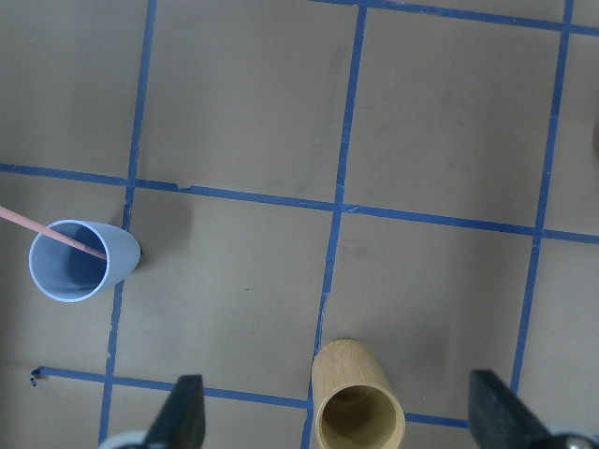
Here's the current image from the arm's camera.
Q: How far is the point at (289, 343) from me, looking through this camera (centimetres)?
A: 51.7 centimetres
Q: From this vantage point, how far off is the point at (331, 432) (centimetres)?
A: 43.7 centimetres
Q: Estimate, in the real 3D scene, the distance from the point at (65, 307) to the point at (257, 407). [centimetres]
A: 26.0 centimetres
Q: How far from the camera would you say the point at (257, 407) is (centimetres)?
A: 52.1 centimetres
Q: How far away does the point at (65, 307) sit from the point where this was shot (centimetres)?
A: 52.0 centimetres
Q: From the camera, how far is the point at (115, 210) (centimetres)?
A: 51.3 centimetres
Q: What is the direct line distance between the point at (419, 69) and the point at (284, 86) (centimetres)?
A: 15.6 centimetres
